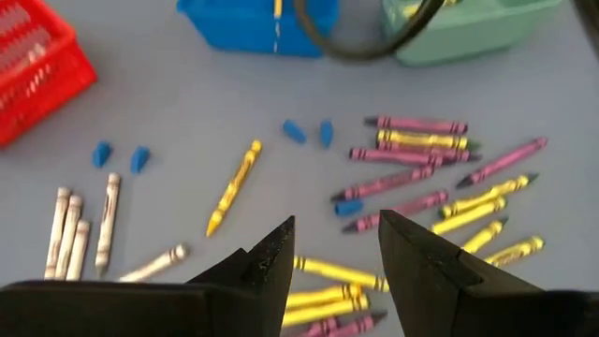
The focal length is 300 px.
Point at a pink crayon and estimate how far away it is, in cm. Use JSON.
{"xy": [527, 150], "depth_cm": 26.0}
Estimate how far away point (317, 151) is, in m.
0.277
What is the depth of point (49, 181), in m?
0.280
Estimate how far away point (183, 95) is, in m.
0.311
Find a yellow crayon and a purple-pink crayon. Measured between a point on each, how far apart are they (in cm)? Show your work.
Yellow crayon: at (250, 157), depth ≈ 27.1 cm
Purple-pink crayon: at (379, 185), depth ≈ 25.6 cm
Gap in the image plane ≈ 11.4 cm
Depth gap = 27.1 - 25.6 = 1.5 cm
Total distance = √(gap in the image plane² + depth gap²) = √(11.4² + 1.5²) = 11.5 cm
